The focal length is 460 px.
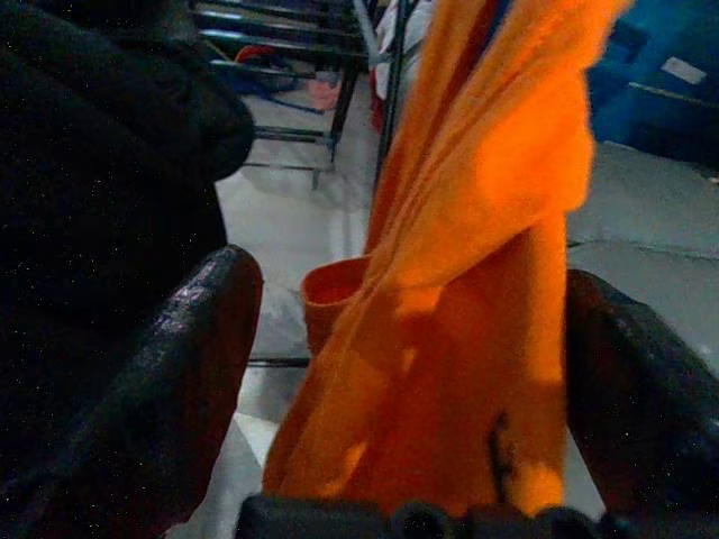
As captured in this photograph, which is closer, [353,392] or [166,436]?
[166,436]

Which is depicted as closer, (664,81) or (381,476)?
(381,476)

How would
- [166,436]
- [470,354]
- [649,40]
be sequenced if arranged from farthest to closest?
[649,40]
[470,354]
[166,436]

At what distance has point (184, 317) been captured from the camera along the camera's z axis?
0.070 m

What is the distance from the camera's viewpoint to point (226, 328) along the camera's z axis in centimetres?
7.9

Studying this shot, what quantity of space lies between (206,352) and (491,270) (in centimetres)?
5.2

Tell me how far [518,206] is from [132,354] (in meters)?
0.066

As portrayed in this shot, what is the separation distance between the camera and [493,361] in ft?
0.264

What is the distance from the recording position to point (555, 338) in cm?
7.7

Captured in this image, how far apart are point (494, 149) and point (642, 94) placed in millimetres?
540

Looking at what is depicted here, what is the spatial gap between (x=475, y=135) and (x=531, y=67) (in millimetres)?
15

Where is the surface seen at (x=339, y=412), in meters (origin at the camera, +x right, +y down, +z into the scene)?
(-0.004, 0.028, 0.088)

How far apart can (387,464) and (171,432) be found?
1.83 inches

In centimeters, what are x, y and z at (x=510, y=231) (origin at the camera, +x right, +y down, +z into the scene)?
(2.7, -0.6, 8.1)

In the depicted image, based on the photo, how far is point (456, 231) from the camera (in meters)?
0.082

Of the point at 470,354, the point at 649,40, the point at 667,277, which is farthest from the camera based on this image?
the point at 649,40

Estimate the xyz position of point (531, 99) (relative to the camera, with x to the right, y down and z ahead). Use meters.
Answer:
(0.030, -0.029, 0.078)

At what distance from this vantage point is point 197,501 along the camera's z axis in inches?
2.91

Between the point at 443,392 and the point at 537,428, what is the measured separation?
0.020 metres

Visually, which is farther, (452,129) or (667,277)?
(667,277)

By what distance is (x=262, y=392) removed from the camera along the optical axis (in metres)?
0.779

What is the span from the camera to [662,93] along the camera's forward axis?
496 millimetres

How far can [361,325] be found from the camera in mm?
89
